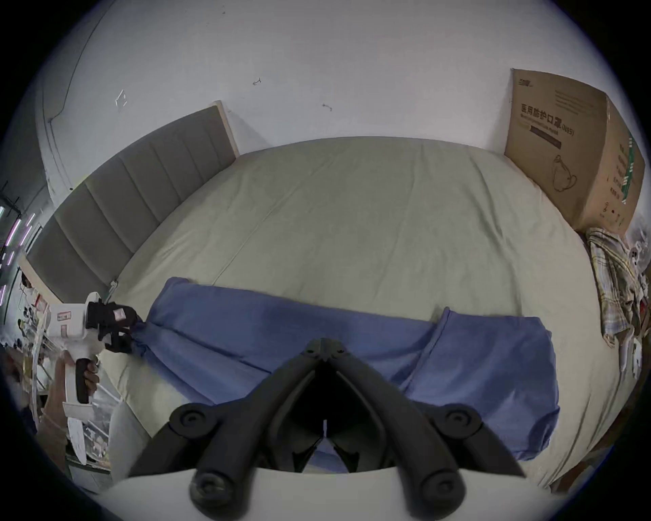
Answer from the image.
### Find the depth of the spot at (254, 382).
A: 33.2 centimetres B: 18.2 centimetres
B

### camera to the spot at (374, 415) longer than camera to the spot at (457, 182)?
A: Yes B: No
B

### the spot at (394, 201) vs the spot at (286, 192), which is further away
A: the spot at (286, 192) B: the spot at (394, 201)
A

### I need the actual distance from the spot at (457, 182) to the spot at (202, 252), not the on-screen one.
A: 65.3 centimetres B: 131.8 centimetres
A

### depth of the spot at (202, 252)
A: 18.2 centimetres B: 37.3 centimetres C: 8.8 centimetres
B

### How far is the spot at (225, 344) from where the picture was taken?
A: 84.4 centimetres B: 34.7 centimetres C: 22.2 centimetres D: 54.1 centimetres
C

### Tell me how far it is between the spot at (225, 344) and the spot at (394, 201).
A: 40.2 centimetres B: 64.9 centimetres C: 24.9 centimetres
A

